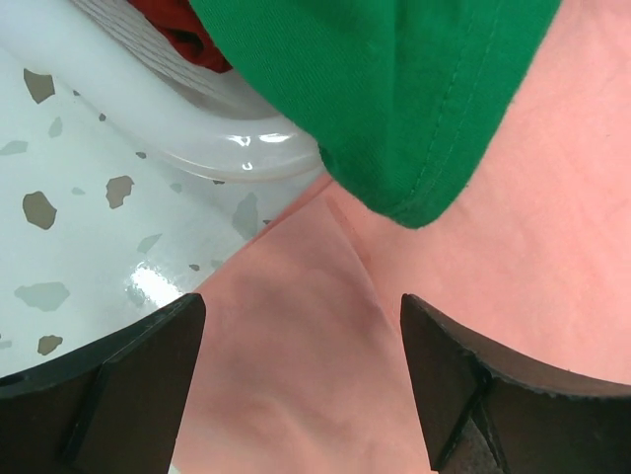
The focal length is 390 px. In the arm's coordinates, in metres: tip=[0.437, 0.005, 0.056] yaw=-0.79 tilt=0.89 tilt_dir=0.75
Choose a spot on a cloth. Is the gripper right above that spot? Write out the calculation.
Cloth: at (174, 19)
Going straight down, the gripper lands at: (301, 293)
Gap right in the image ≈ -0.050 m
Gap up in the image ≈ 0.110 m
Image right, in the arm's axes = (cos(yaw), sin(yaw)) = (cos(-0.79), sin(-0.79)) = (0.704, -0.710)
Image up, in the arm's axes = (-sin(yaw), cos(yaw)) = (0.710, 0.704)
Move = gap right × image right + gap up × image up = -0.050 × (0.704, -0.710) + 0.110 × (0.710, 0.704) = (0.043, 0.113) m
Goal = tip + move = (0.437, 0.005) + (0.043, 0.113) = (0.480, 0.118) m
Length of the move = √(0.043² + 0.113²) = 0.121 m
Lined up (within 0.02 m)? 0.121 ≥ 0.02, so no
